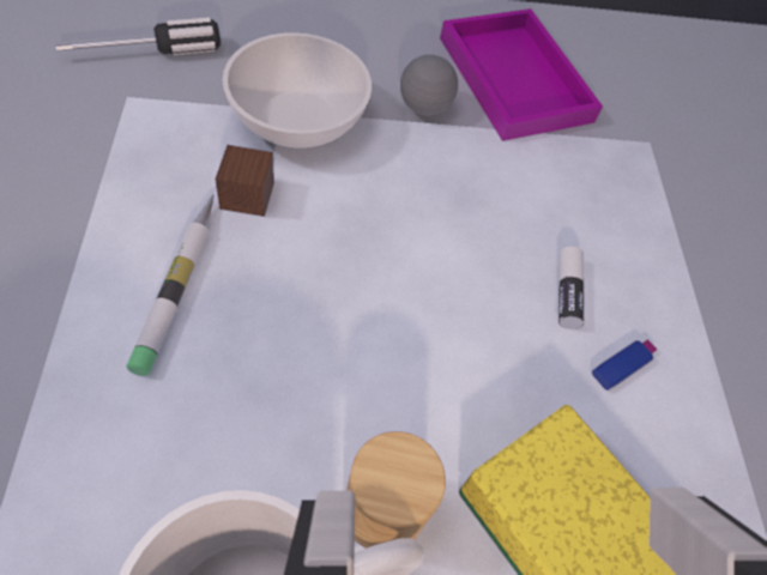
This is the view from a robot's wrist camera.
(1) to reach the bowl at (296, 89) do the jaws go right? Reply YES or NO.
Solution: NO
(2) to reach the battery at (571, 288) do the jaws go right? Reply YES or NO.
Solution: YES
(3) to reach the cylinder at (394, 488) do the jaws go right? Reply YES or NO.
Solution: NO
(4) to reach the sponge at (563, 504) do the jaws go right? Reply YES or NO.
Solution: YES
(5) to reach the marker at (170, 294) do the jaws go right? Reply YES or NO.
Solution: NO
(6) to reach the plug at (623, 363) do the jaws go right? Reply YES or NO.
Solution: YES
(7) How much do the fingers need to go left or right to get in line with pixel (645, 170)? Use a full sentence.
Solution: The lateral shift required before the jaws line up with pixel (645, 170) is 16.4 centimeters right.
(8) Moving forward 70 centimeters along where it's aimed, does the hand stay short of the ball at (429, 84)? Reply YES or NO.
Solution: NO
